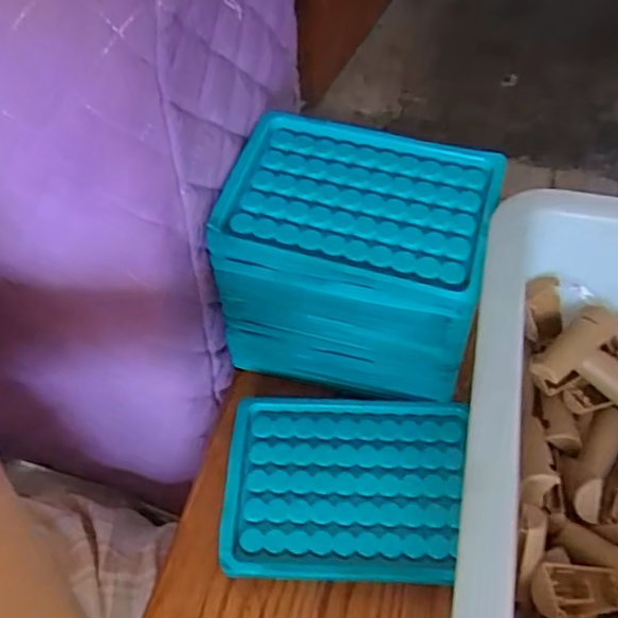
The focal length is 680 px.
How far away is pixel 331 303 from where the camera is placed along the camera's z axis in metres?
0.335

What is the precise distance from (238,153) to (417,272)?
0.118m

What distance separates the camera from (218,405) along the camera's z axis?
43.0 cm

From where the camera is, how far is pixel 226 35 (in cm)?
31.2

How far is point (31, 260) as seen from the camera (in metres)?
0.333

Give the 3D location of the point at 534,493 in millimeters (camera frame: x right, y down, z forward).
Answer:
(97, 79, 288)

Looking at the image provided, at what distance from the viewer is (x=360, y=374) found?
378 mm

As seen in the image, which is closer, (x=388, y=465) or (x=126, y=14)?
(x=126, y=14)

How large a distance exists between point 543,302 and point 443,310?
68 mm

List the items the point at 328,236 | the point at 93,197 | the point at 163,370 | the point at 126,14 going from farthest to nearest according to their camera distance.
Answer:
the point at 163,370 → the point at 328,236 → the point at 93,197 → the point at 126,14

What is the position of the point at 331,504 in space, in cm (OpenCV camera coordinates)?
(1.2, 10.0, 34.7)

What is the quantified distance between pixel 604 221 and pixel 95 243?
23.8cm

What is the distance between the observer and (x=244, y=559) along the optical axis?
331 mm

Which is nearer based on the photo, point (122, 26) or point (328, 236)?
point (122, 26)

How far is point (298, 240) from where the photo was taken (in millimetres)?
326

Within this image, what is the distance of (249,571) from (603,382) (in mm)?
197

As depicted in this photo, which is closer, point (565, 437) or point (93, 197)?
point (93, 197)

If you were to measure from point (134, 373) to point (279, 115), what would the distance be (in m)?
0.162

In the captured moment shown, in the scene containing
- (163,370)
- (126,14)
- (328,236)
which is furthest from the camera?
(163,370)

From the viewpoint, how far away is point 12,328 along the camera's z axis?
37.2 centimetres

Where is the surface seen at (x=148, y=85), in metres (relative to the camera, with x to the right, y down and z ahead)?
(-0.064, -0.089, 0.273)

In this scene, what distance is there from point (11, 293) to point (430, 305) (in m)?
0.214

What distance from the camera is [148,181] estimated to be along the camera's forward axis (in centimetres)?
29.5
